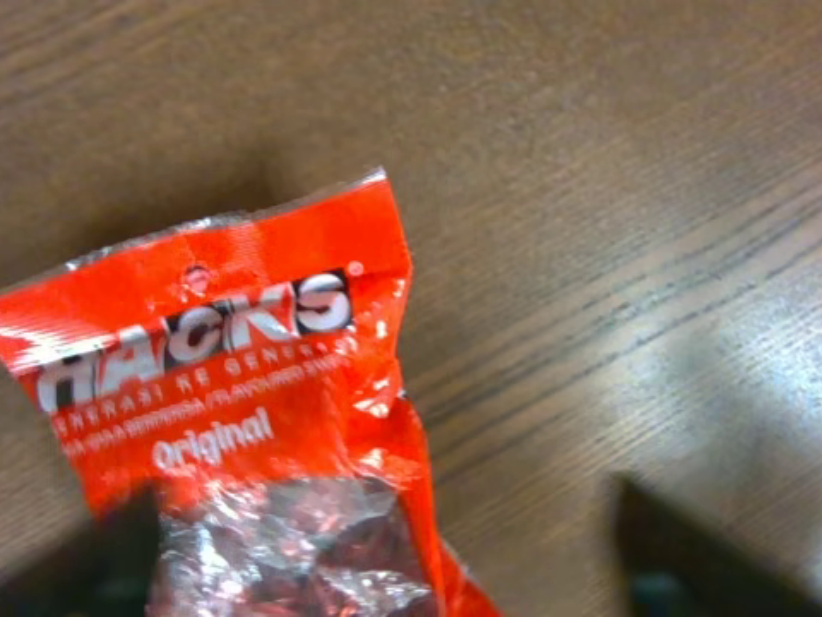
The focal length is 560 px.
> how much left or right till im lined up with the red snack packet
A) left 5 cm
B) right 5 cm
A
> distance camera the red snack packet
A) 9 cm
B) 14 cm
B
